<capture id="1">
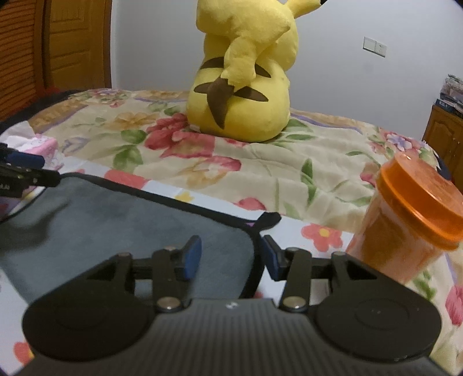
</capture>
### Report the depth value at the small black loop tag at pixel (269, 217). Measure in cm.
24.0 cm.

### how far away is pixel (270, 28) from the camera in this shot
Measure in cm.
30.2 cm.

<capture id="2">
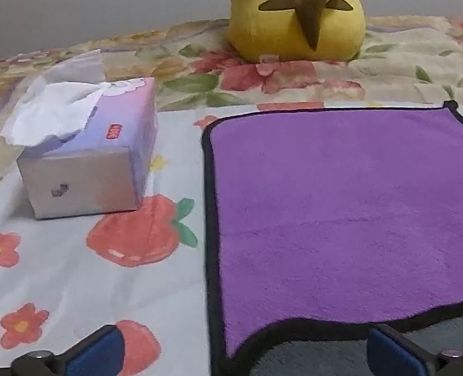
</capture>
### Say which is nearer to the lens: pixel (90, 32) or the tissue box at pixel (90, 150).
The tissue box at pixel (90, 150).

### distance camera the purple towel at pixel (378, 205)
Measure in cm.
29.0 cm.

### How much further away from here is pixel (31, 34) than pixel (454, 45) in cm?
72.7 cm.

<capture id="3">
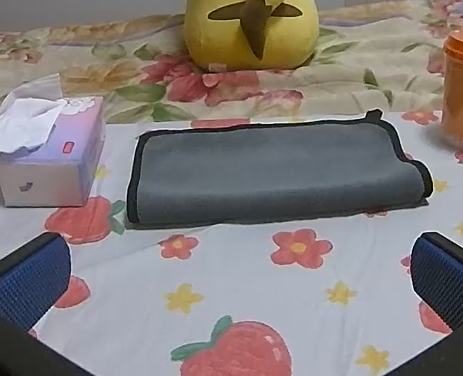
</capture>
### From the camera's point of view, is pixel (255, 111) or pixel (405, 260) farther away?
Pixel (255, 111).

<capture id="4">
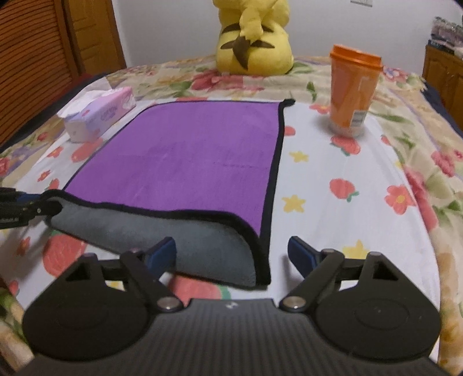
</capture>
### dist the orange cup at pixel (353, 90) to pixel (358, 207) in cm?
16.4 cm.

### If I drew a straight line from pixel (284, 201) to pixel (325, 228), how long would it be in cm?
5.1 cm.

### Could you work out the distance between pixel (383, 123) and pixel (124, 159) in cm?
48.0 cm.

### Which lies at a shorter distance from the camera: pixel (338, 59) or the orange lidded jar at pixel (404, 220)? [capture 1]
The orange lidded jar at pixel (404, 220).

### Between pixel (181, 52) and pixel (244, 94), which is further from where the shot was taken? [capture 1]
Pixel (181, 52).

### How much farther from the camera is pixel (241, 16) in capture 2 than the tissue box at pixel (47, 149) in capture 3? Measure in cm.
13.8 cm.

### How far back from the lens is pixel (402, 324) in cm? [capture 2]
18.9 cm.

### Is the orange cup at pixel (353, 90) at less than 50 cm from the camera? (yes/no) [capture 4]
Yes.

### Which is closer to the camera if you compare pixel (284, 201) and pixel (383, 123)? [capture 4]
Pixel (284, 201).

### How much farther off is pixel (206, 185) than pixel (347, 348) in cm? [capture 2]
15.0 cm.

